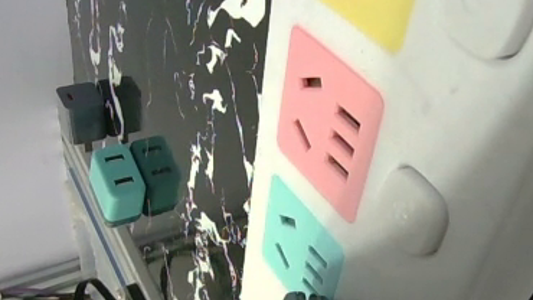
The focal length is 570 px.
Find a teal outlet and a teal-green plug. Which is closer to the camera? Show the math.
Teal outlet: at (303, 254), depth ≈ 15.0 cm
Teal-green plug: at (153, 156), depth ≈ 34.5 cm
Depths: 15.0 < 34.5
Closer: teal outlet
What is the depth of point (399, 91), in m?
0.100
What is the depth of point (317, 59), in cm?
11.9
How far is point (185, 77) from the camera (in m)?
0.265
